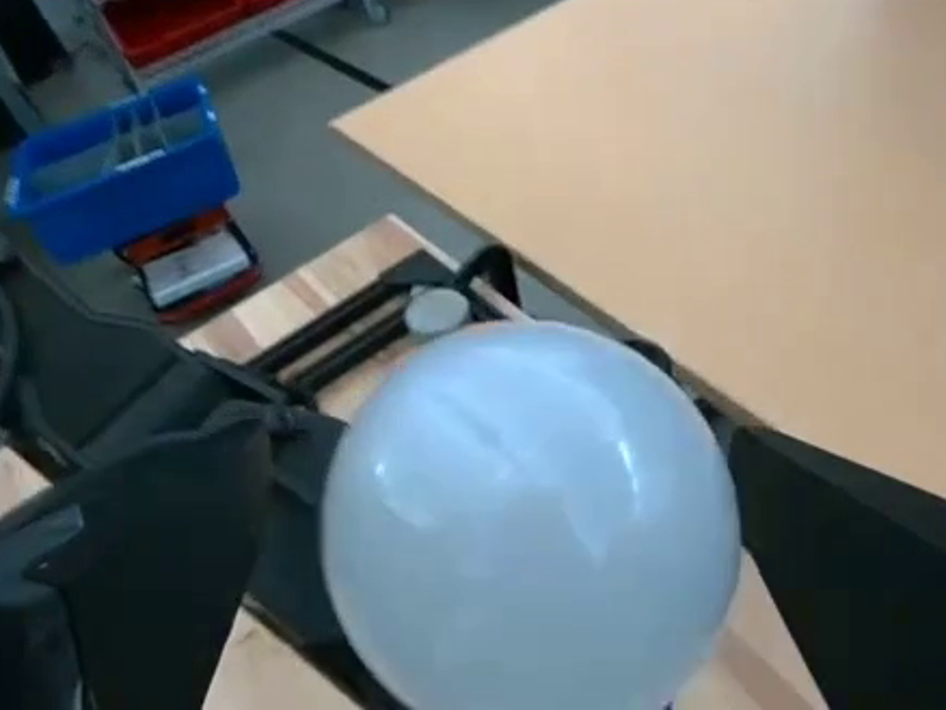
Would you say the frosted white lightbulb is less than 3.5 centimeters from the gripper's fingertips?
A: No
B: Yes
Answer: B
